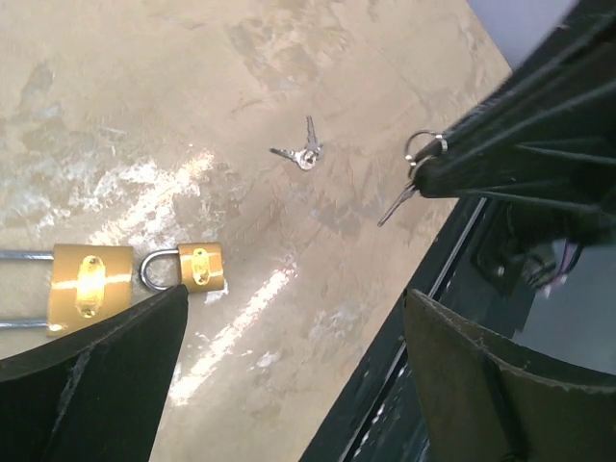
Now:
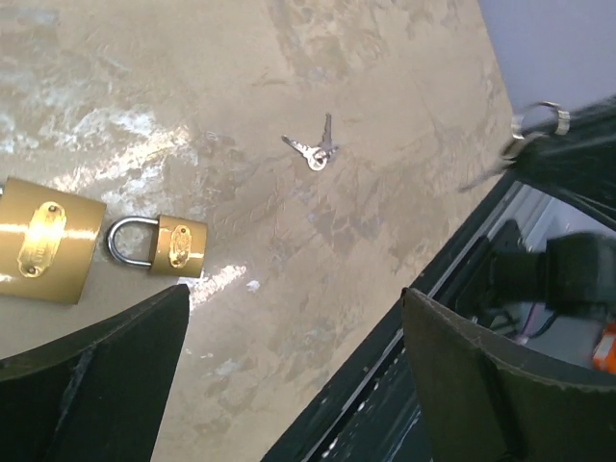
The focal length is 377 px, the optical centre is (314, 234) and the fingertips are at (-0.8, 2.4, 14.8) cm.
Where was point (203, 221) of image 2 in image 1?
[216, 240]
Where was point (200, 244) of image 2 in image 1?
[217, 261]
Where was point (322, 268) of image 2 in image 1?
[335, 255]
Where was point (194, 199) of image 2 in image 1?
[205, 224]
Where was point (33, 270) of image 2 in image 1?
[89, 312]
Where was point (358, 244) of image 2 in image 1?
[365, 226]
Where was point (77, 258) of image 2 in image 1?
[120, 296]
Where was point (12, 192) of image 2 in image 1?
[59, 255]
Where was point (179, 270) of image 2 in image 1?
[205, 287]
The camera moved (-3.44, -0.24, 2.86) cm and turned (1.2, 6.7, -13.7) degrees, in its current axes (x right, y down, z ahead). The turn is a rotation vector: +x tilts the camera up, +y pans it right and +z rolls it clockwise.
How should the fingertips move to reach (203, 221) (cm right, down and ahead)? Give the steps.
Same point in image 1: (216, 240)
Lens distortion: small
With the camera's turn undone = (216, 240) rotated by (-1.2, -6.7, 13.7) degrees = (168, 219)
Shift in x = 168 - 203 = -35 px
Pixels from centre = 168 - 314 = -146 px
Depth = (focal length · move right - pixels from centre · move ahead) / shift = (377 · (-3.44) - (-146) · 2.86) / (-35) = (-1296.88 - (-417.56)) / (-35) = -879.32 / (-35) = 25.1 cm
Right of the camera = (x - centre x) · depth / focal length = (203 - 314) · 25.1 / 377 = -7.4 cm
Down from the camera = (y - centre y) · depth / focal length = (221 - 234) · 25.1 / 377 = -0.9 cm
Offset = (right, down, depth) - fingertips = (-7.4, -0.9, 25.1) - (-0.8, 2.4, 14.8) = (-6.6, -3.3, 10.3) cm
Between the fingers? no
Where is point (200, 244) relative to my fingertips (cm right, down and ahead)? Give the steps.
Same point in image 1: (217, 261)
Lens distortion: small
With the camera's turn undone = (217, 261) rotated by (-1.2, -6.7, 13.7) degrees = (164, 240)
Shift in x = 164 - 200 = -36 px
Pixels from centre = 164 - 314 = -150 px
Depth = (focal length · move right - pixels from centre · move ahead) / shift = (377 · (-3.44) - (-150) · 2.86) / (-36) = (-1296.88 - (-429)) / (-36) = -867.88 / (-36) = 24.1 cm
Right of the camera = (x - centre x) · depth / focal length = (200 - 314) · 24.1 / 377 = -7.3 cm
Down from the camera = (y - centre y) · depth / focal length = (244 - 234) · 24.1 / 377 = 0.6 cm
Offset = (right, down, depth) - fingertips = (-7.3, 0.6, 24.1) - (-0.8, 2.4, 14.8) = (-6.5, -1.8, 9.3) cm
Between the fingers? no
